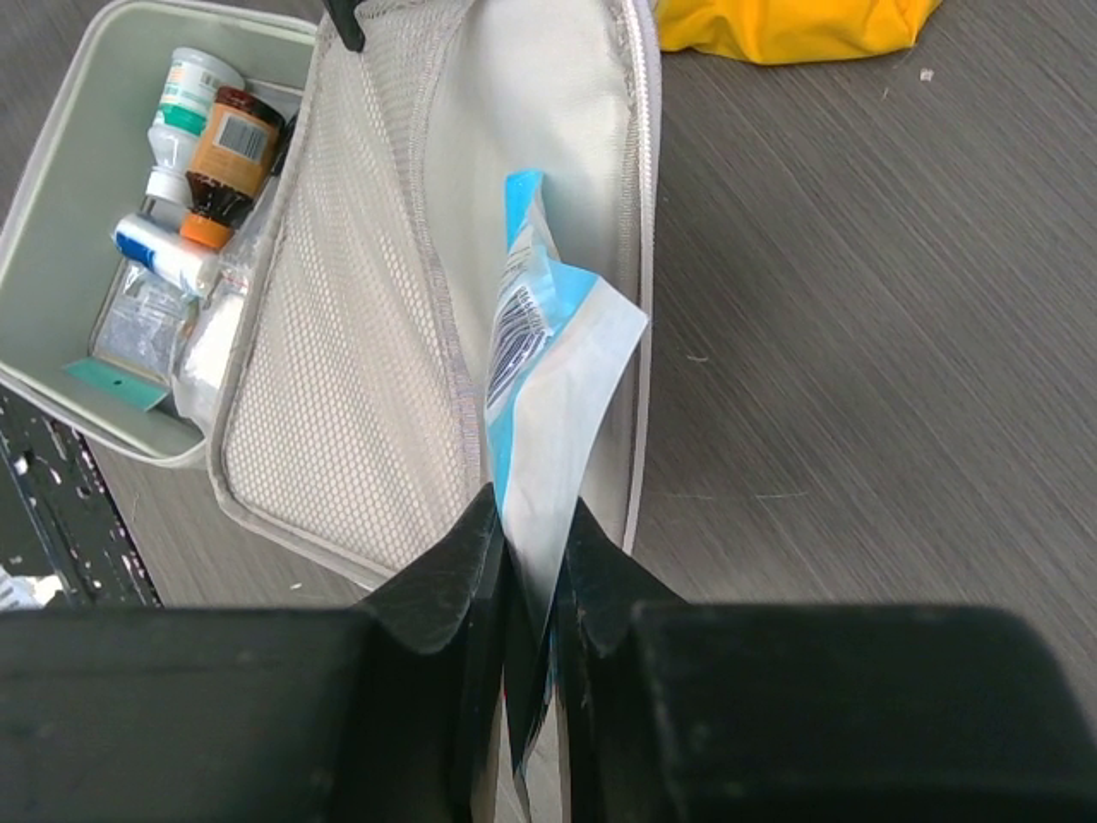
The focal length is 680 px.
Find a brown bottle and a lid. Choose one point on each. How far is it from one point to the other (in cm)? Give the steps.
Brown bottle: pixel (233, 155), depth ≈ 41.2 cm
Lid: pixel (199, 230), depth ≈ 42.4 cm
Difference in the image plane ≈ 5.1 cm
Depth difference = 42.4 − 41.2 = 1.2 cm
Distance = √(difference in the image plane² + depth difference²) = √(5.1² + 1.2²) = 5.2 cm
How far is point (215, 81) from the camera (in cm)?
42.4
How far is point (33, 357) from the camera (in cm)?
42.6
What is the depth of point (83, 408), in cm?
39.2
